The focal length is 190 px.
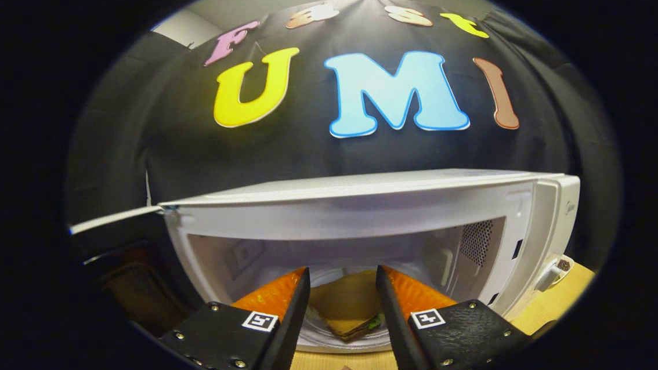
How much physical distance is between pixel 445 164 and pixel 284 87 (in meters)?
0.48

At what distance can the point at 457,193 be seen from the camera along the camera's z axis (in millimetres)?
92

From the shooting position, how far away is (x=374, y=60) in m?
0.41

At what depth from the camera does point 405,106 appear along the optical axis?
39.4 cm

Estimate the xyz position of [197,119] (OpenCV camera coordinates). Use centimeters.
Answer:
(-46.7, -27.1, 51.4)

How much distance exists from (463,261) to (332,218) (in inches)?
6.45

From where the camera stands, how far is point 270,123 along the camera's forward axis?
468 millimetres

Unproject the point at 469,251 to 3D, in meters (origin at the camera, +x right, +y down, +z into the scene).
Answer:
(0.141, 0.076, 0.142)

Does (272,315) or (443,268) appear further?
(443,268)

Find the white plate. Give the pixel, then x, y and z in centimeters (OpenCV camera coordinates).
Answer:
(320, 332), at (-1.6, 20.6, 16.4)

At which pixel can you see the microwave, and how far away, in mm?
[373,210], 98 mm

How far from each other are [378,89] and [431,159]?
238 millimetres

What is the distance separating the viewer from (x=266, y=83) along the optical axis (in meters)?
0.47

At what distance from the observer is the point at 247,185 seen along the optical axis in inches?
19.48

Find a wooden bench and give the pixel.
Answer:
[552,305]

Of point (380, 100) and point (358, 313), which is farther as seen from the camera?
point (380, 100)

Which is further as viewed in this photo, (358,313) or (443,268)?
(443,268)

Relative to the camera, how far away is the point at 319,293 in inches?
7.79

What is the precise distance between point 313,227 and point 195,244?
120 mm

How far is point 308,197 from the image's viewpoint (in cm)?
10.2
